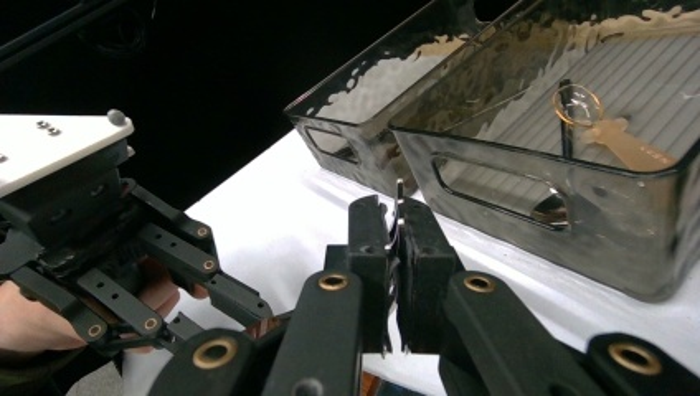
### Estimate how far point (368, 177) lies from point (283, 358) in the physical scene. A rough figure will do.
Roughly 27 centimetres.

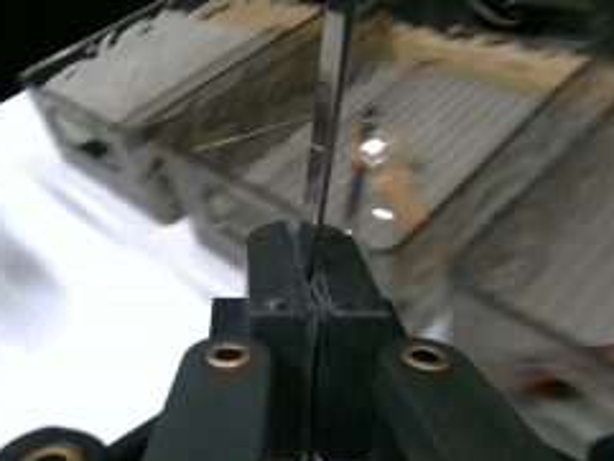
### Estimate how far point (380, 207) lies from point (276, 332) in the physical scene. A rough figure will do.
Roughly 27 centimetres.

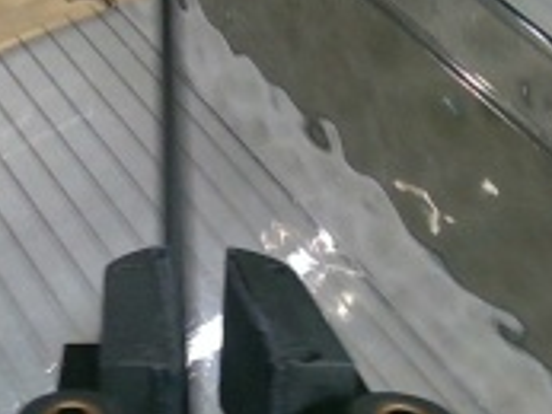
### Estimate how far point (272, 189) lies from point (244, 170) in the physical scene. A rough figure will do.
Roughly 1 centimetre.

